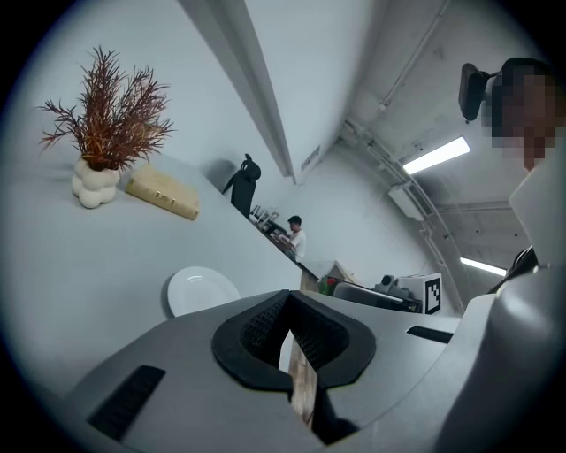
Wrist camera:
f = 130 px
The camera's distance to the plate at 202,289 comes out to 8.7 inches.
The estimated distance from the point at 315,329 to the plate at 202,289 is 9.4 inches.
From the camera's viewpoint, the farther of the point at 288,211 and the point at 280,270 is the point at 288,211.
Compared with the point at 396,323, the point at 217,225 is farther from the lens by 16.8 inches.
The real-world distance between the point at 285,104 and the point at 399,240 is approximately 154.1 inches.
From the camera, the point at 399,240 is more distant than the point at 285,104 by 84.3 inches.
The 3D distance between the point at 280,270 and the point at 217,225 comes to 12.5 inches.
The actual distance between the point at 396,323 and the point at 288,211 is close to 127.9 inches.
